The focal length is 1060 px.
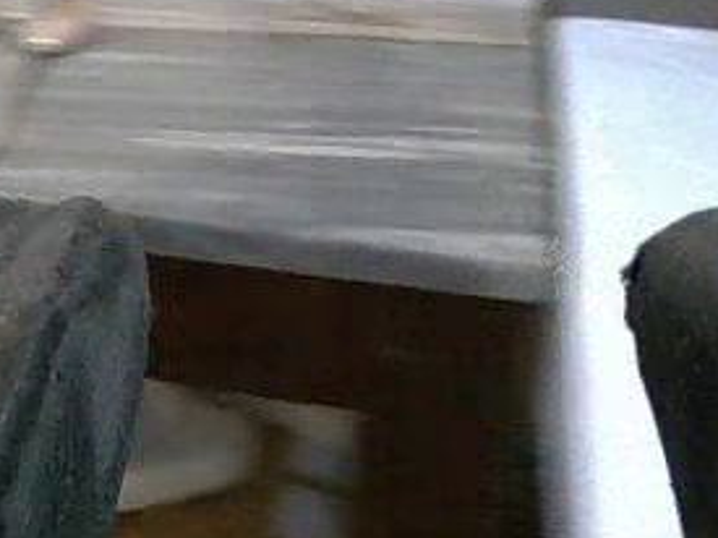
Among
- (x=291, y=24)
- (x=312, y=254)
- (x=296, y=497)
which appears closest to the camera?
(x=312, y=254)

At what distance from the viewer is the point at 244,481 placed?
0.899 meters

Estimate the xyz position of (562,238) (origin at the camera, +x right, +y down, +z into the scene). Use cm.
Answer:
(7.1, -1.1, 37.7)

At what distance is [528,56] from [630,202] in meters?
0.163

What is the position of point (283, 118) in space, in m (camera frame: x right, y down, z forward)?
(-0.033, -0.064, 0.445)

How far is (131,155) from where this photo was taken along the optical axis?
403 mm

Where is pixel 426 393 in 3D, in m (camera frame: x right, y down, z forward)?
(0.025, 0.046, 0.401)

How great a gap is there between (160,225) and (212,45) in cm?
18.5

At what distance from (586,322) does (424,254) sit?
0.195ft

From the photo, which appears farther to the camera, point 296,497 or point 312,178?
point 296,497

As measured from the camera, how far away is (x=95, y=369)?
81mm

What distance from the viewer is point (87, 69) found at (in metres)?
0.480

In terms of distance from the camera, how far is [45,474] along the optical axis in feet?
0.222

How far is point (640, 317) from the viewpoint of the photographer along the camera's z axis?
0.343 ft

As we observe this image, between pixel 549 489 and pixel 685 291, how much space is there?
0.208m

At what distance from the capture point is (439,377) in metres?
0.395

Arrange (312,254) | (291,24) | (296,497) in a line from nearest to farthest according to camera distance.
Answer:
(312,254) → (291,24) → (296,497)

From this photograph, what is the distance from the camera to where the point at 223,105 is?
1.483ft

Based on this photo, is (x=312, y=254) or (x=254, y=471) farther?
(x=254, y=471)

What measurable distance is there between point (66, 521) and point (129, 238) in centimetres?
3.0

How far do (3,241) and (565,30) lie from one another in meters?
0.569

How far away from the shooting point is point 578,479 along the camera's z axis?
0.892 ft
